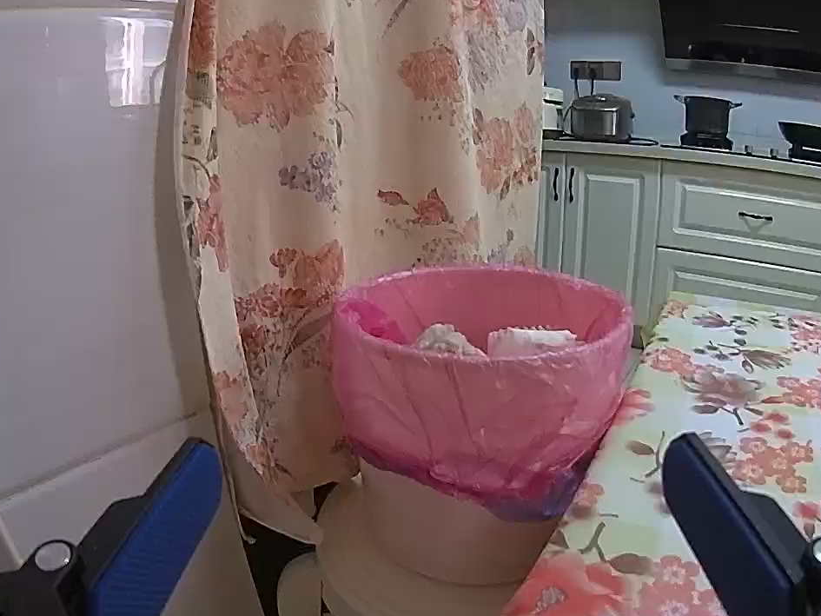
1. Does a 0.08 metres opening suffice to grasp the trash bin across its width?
no
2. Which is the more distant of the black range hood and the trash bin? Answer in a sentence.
Measured from the camera, the farther of the black range hood and the trash bin is the black range hood.
